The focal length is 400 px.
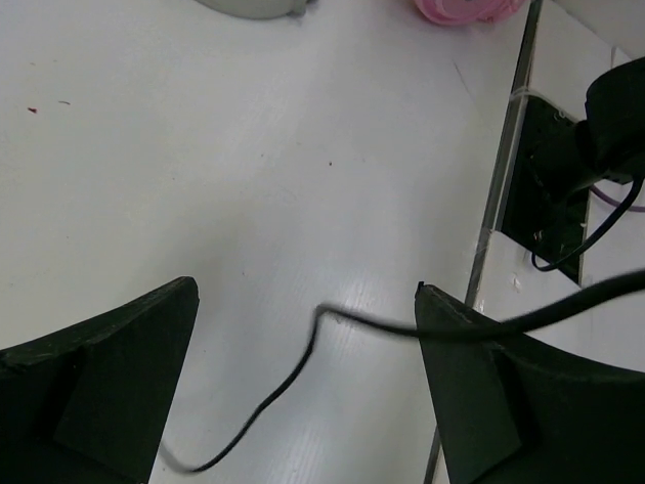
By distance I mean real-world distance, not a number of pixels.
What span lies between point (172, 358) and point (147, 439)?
2.5 centimetres

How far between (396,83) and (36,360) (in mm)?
407

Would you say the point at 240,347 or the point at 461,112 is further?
the point at 461,112

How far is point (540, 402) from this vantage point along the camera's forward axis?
6.5 cm

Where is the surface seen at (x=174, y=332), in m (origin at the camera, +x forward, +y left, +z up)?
(0.128, 0.048, -0.029)

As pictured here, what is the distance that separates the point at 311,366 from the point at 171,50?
0.899ft

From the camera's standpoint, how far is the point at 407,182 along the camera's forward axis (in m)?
0.38

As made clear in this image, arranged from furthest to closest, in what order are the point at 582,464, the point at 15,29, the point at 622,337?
the point at 622,337 > the point at 15,29 > the point at 582,464

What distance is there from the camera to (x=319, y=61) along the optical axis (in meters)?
0.38

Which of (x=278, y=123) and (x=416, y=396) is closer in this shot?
(x=416, y=396)

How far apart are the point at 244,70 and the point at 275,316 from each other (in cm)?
21.2

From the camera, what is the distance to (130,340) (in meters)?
0.10

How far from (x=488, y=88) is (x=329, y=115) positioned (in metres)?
0.22

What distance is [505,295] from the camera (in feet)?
1.24

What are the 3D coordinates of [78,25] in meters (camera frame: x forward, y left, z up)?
(0.301, 0.185, 0.164)

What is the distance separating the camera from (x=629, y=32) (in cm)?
56.2

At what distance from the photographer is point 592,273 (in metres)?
0.44

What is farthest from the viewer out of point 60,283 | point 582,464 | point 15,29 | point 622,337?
point 622,337

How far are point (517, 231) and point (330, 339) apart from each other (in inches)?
9.03

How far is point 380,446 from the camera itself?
0.972 ft

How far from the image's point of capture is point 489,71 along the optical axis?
1.567ft

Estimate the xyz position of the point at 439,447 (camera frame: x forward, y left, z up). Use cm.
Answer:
(31.3, -9.2, -16.2)

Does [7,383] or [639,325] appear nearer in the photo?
[7,383]
